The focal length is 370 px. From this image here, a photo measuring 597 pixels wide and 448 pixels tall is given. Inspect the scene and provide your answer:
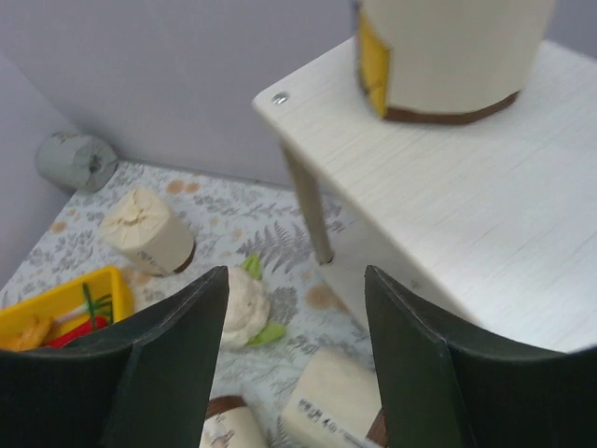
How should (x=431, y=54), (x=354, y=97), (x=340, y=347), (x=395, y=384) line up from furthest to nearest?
(x=340, y=347)
(x=354, y=97)
(x=431, y=54)
(x=395, y=384)

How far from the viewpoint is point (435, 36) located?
0.624 ft

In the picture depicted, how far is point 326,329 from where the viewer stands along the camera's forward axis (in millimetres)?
540

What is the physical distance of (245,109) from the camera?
58.0 centimetres

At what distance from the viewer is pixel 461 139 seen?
0.237m

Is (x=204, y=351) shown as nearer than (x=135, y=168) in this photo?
Yes

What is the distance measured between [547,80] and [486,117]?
5.4cm

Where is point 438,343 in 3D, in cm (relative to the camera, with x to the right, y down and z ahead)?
(2.8, 2.3, 7.3)

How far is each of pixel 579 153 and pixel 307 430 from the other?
1.163ft

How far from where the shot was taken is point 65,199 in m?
0.827

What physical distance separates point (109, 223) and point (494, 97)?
55.4 cm

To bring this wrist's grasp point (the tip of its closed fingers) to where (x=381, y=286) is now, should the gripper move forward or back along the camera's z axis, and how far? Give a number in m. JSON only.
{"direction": "back", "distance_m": 0.029}

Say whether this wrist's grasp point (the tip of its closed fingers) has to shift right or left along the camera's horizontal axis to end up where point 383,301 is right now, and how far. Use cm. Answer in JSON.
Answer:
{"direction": "right", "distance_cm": 2.9}

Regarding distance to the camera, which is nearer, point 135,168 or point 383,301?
point 383,301

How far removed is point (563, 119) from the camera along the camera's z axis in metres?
0.231

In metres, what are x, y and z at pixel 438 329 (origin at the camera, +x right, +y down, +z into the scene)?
(0.032, 0.023, 0.083)

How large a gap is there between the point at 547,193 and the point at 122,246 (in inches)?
21.20

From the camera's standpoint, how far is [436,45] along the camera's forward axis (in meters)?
0.194

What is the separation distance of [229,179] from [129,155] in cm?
27.6

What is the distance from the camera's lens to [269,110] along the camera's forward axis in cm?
28.7

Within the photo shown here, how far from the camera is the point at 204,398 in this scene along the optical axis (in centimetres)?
11.5

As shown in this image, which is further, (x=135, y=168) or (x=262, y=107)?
(x=135, y=168)

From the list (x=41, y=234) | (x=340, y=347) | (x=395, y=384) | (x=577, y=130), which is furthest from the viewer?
(x=41, y=234)

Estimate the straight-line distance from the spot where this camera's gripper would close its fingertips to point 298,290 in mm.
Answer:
439

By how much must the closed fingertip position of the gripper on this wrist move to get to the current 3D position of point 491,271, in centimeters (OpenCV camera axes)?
(10.2, 0.3, 4.1)

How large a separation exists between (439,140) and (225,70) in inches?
15.37

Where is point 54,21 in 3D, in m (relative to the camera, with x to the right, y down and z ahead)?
(-0.380, -0.321, 0.564)
